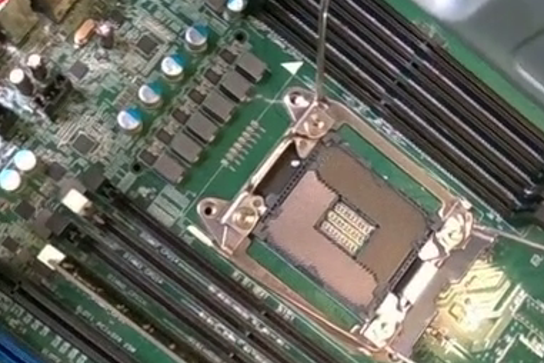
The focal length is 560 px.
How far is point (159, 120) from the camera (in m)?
0.219
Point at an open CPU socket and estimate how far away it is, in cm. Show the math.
Pixel: (347, 220)
Opposite edges: (262, 163), (434, 298)
Apparent size = sqrt((434 - 262)**2 + (298 - 163)**2) = 219 px
Real size ~ 8.5 cm
Depth = focal length * real size / apparent size = 560 * 8.5 / 219 = 21.7 cm
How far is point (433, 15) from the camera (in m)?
0.228
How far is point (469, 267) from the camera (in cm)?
21.4
